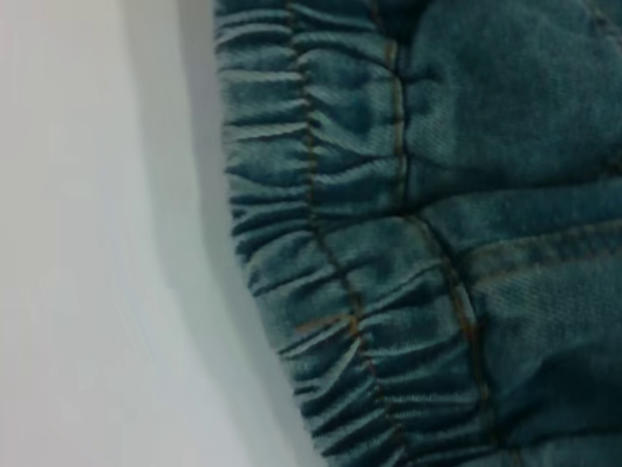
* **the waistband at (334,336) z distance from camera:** 0.19 meters
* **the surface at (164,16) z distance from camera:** 0.20 meters
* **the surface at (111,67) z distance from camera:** 0.19 meters
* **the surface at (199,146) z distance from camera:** 0.19 meters
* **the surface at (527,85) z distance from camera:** 0.21 meters
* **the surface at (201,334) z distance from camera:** 0.19 meters
